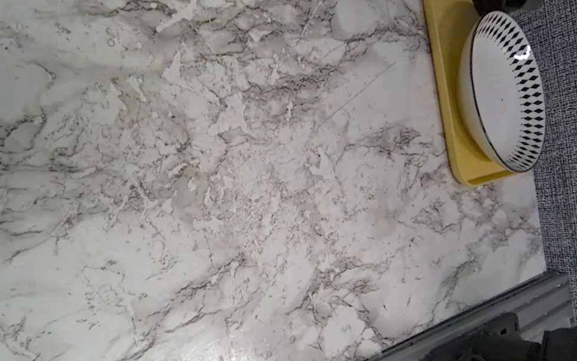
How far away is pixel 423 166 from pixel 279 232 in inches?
9.12

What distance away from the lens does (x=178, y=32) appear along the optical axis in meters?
0.308

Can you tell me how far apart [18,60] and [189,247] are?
164 mm

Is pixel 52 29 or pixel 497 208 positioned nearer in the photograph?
pixel 52 29

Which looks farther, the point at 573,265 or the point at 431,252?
the point at 573,265

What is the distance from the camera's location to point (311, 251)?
0.371 m

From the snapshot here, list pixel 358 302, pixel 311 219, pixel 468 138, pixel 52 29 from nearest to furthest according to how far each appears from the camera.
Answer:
pixel 52 29 → pixel 311 219 → pixel 358 302 → pixel 468 138

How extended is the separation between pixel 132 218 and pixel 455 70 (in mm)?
468

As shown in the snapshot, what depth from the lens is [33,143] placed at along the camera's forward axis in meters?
0.231

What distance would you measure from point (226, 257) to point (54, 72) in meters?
0.177

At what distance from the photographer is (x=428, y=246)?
488 mm

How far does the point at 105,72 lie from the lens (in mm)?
266

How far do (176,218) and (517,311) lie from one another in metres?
0.535

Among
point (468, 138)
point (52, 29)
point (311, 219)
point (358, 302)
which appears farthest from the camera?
point (468, 138)

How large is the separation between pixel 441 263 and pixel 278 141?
10.59 inches

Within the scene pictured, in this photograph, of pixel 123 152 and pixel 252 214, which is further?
pixel 252 214

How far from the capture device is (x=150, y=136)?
28.2 centimetres

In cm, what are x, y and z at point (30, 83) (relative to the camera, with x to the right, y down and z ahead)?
(-16.5, -5.8, 23.4)

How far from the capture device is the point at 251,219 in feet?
1.088

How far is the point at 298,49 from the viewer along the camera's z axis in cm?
39.0

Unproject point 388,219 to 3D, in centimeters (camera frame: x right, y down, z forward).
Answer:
(10.6, 4.1, 44.8)

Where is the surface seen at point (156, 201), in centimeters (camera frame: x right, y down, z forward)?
(-9.8, 1.5, 28.0)

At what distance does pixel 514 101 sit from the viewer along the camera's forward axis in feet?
2.074
